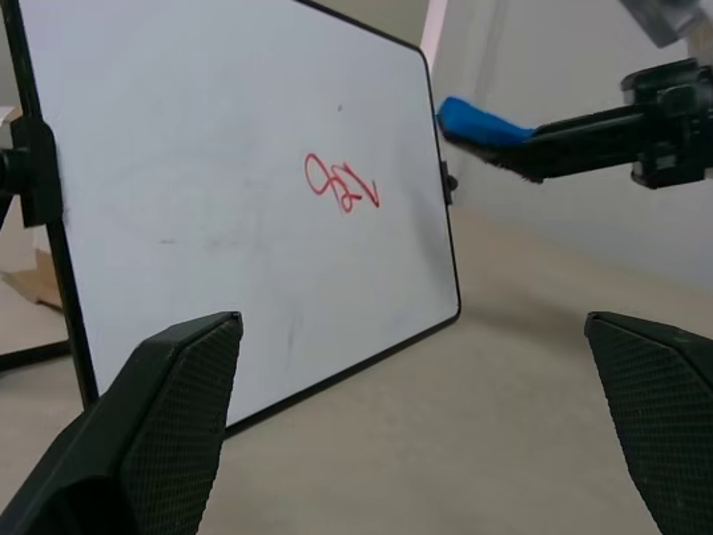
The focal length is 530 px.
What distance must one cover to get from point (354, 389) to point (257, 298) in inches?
2.94

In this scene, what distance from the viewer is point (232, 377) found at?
0.320 feet

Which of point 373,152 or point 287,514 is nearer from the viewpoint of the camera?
point 287,514

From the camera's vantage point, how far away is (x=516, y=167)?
28.7 centimetres

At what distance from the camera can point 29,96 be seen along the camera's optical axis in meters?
0.17

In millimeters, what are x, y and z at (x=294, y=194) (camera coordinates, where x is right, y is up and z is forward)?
(-31, 36, 266)

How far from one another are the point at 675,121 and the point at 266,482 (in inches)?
9.62

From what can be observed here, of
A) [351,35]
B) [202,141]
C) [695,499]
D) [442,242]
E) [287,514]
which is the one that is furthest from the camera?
[442,242]

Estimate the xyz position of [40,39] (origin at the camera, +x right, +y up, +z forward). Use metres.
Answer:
(-0.106, 0.077, 0.178)

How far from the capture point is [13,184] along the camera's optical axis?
16.4 cm

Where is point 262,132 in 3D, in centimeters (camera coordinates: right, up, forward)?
(-4.5, 6.4, 25.3)

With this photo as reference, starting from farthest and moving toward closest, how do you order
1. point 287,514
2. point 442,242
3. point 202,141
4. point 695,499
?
1. point 442,242
2. point 202,141
3. point 287,514
4. point 695,499

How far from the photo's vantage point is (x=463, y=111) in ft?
0.94

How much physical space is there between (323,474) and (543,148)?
0.646 ft

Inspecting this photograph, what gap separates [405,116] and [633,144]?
14.6 cm

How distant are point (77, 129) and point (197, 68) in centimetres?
6.3

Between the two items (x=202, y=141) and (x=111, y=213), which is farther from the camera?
(x=202, y=141)

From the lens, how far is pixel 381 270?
0.32 meters

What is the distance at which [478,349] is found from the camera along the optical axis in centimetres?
34.8

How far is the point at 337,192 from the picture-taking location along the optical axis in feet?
0.96

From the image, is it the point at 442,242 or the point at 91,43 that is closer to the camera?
the point at 91,43

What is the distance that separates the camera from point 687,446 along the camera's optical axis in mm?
72

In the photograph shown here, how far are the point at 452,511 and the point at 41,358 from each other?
20.6 cm
